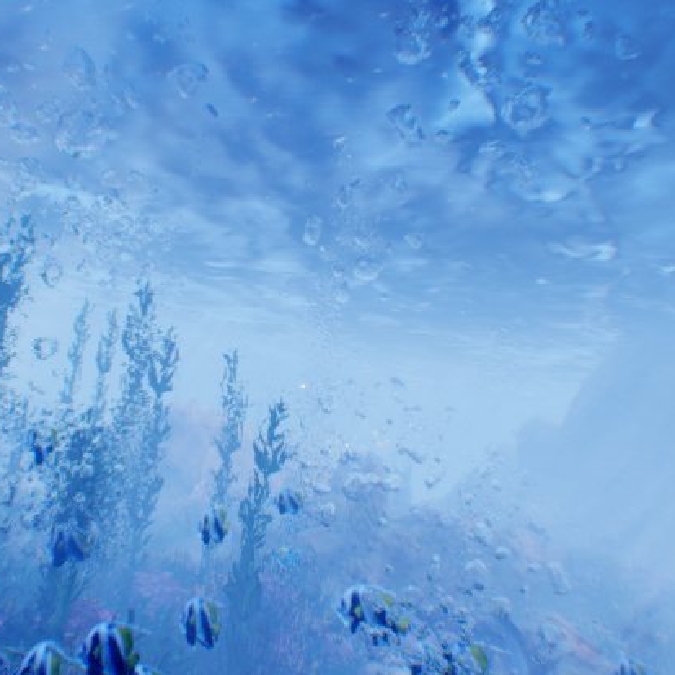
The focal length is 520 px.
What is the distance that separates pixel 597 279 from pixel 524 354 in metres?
18.1

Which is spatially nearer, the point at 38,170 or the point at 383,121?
the point at 383,121

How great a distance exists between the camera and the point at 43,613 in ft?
26.7

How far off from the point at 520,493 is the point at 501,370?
16470mm

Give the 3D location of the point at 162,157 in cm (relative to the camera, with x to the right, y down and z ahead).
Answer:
(-531, -539, 1502)

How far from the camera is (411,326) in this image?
1363 inches

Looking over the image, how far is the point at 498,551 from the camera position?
1860 cm

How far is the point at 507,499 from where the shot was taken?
33.3 m

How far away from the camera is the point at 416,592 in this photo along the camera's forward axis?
17399 mm

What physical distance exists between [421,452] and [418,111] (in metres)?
59.3

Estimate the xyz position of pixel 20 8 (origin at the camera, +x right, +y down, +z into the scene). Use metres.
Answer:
(-6.26, -6.47, 9.48)

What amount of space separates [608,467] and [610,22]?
2669 cm

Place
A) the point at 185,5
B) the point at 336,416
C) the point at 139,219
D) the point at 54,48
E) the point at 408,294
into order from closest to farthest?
the point at 185,5, the point at 54,48, the point at 139,219, the point at 408,294, the point at 336,416

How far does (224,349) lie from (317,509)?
46640 millimetres

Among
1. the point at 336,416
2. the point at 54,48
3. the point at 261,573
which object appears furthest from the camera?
the point at 336,416

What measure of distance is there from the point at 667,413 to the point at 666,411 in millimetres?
108

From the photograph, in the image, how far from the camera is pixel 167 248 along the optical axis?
24111mm

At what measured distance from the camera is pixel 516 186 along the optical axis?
1480 centimetres

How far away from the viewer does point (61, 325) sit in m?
62.3

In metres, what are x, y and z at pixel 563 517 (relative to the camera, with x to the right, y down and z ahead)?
(12.07, 9.90, 30.70)

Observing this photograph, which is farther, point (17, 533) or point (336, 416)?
point (336, 416)

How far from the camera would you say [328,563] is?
58.7 ft
